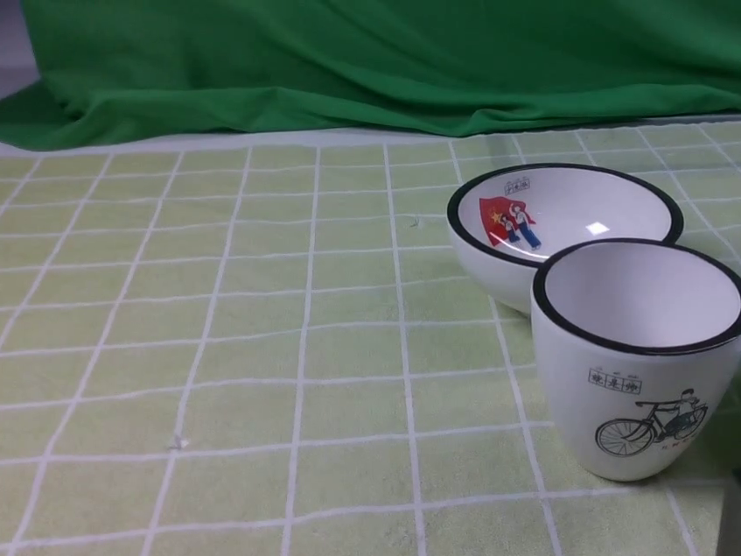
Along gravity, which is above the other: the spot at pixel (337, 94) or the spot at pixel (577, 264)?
spot at pixel (577, 264)

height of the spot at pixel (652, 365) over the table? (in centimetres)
7.1

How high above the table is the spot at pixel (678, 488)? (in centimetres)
0.0

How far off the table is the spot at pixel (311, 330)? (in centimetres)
0.0

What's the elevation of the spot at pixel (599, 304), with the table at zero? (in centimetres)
5.3

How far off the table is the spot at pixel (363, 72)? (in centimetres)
3.9

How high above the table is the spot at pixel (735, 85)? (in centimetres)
1.9

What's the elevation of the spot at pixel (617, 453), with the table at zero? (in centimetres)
2.3

